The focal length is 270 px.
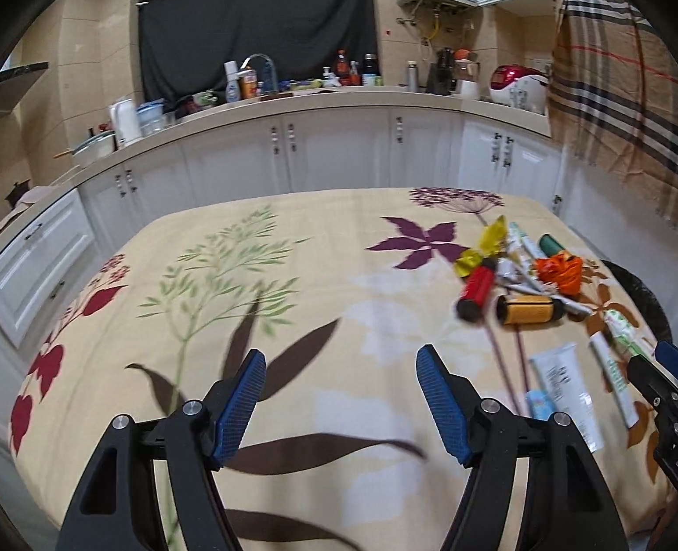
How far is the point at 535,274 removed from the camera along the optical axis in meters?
0.22

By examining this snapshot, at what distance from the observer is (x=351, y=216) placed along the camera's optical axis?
354 mm

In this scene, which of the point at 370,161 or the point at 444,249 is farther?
the point at 370,161

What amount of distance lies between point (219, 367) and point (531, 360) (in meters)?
0.24

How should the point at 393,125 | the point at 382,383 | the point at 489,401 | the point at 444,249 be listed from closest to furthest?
1. the point at 489,401
2. the point at 382,383
3. the point at 444,249
4. the point at 393,125

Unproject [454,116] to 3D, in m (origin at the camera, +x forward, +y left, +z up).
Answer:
(0.963, -0.505, 0.707)

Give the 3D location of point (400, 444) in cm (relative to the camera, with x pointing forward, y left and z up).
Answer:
(13.1, -3.6, -9.7)

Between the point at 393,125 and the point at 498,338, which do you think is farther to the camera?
the point at 393,125

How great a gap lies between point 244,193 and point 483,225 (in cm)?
100.3

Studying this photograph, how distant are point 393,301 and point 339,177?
3.217ft

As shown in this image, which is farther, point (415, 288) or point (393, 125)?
point (393, 125)

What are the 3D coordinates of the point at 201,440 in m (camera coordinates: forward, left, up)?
(0.060, 0.040, -0.047)

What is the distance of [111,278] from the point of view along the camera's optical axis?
0.29 m

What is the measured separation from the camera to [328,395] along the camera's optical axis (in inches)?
6.32

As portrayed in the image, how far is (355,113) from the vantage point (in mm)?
934

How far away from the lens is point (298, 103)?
2.848ft

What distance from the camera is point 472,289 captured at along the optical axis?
0.652 feet

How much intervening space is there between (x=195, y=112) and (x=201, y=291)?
1.56 meters

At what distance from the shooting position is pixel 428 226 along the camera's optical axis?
324 millimetres

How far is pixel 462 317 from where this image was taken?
8.01 inches

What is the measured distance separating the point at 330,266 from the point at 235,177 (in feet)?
3.13

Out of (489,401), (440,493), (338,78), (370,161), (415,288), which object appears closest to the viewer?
(489,401)

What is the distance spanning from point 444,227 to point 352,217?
0.396 ft
